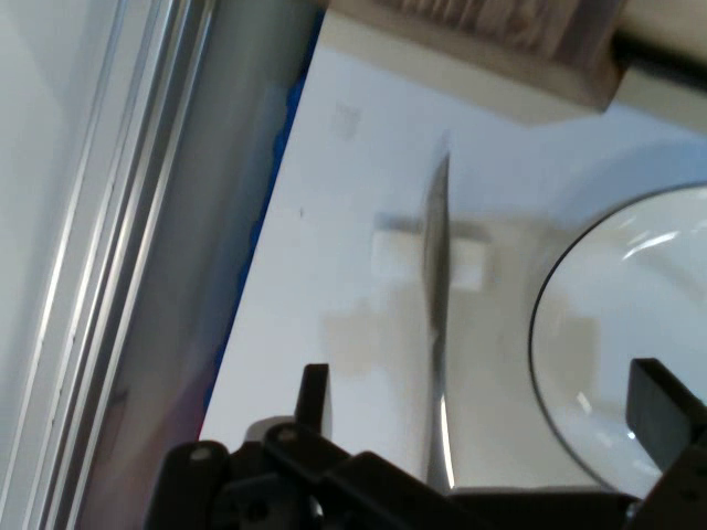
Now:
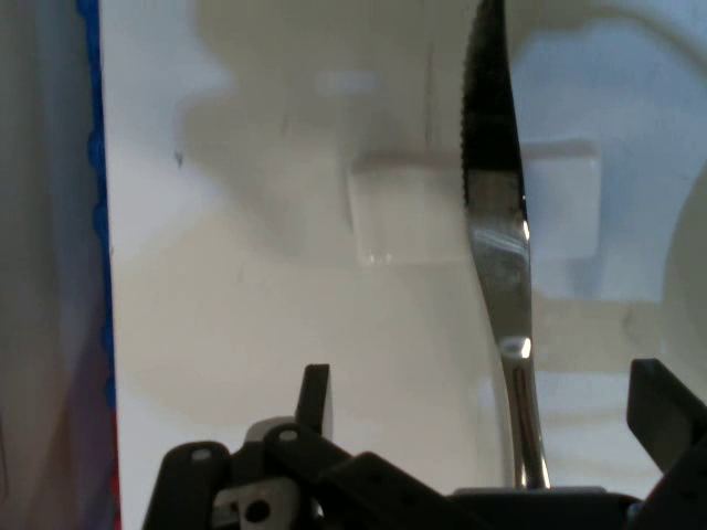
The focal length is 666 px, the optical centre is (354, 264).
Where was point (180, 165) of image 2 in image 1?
[301, 216]
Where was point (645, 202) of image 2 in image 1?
[512, 275]
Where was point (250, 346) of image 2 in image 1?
[306, 317]
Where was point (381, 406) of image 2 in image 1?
[365, 368]
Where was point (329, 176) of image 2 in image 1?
[367, 233]
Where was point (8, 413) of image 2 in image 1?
[132, 402]
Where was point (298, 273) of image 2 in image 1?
[341, 280]
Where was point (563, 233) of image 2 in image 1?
[466, 277]
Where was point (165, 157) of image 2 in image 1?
[294, 210]
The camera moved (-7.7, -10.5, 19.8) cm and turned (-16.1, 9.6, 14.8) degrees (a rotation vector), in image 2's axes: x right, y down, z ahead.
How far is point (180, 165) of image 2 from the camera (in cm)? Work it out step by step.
Same point in image 1: (301, 216)
Lens distortion: small
Corrected for the turn = (301, 216) rotated by (16.1, -9.6, -14.8) degrees = (143, 48)
Parallax in y = 48 − 165 = -117 px
Pixels from centre = 48 − 264 = -216 px
Depth = (focal length × move down − pixels from centre × move ahead) / parallax = (666 × (-10.5) − (-216) × 19.8) / (-117) = (-6993 − (-4276.8)) / (-117) = -2716.2 / (-117) = 23.2 cm
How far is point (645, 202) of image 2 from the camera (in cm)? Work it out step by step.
Same point in image 1: (512, 275)
Lens distortion: small
Corrected for the turn = (512, 275) rotated by (16.1, -9.6, -14.8) degrees = (375, 60)
Parallax in x = 375 − 645 = -270 px
Pixels from centre = 375 − 354 = 21 px
Depth = (focal length × move right − pixels from centre × move ahead) / parallax = (666 × (-7.7) − 21 × 19.8) / (-270) = (-5128.2 − 415.8) / (-270) = -5544 / (-270) = 20.5 cm
